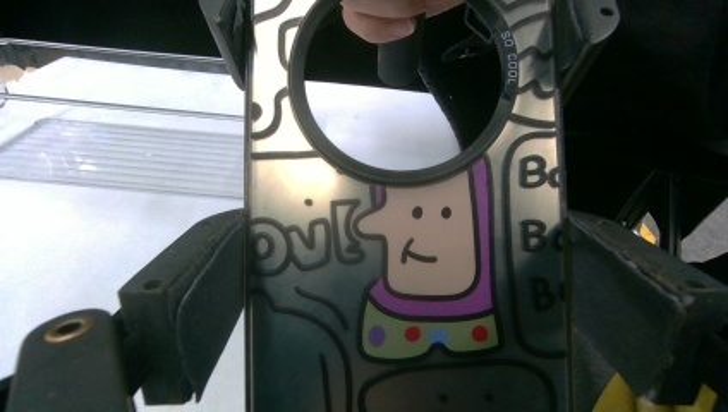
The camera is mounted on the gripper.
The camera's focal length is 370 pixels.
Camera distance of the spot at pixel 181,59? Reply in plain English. Depth: 31.4 centimetres.
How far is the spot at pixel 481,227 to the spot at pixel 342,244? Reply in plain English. Close to 3.2 centimetres.
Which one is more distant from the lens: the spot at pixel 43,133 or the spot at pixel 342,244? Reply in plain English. The spot at pixel 43,133, by depth.
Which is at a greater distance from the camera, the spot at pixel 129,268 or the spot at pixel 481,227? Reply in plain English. The farther one is the spot at pixel 129,268.
